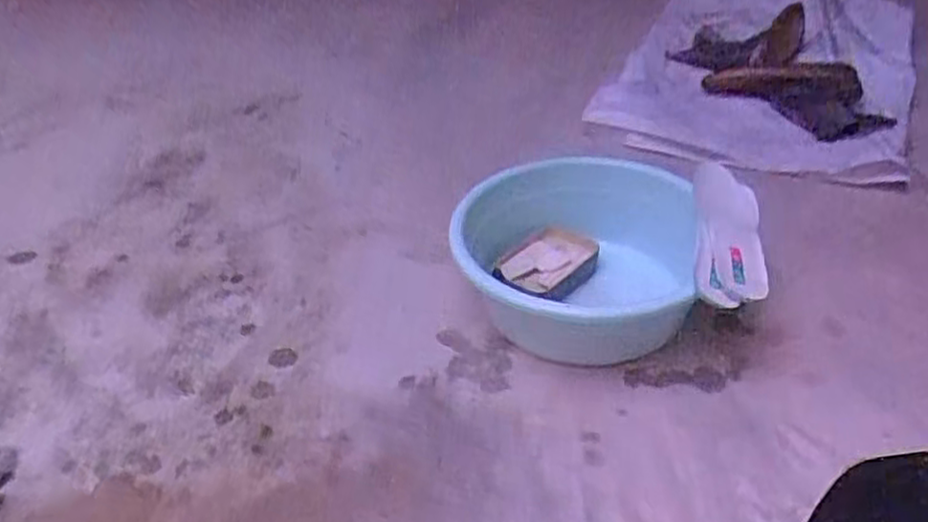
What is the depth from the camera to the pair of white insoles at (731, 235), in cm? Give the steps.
Edges: (713, 162), (735, 308)
Actual span parallel to the image plane: about 17.3 cm
Span in the image = sqrt((735 - 713)^2 + (308 - 162)^2) = 148 px
Focal length: about 730 px
Depth = focal length * actual span / span in the image = 730 * 17.3 / 148 = 85.3 cm
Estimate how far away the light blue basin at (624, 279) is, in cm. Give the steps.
Edges: (449, 245), (696, 245)
Actual span parallel to the image plane: about 30.6 cm
Span in the image = 696 - 449 = 247 px
Depth = focal length * actual span / span in the image = 730 * 30.6 / 247 = 90.4 cm
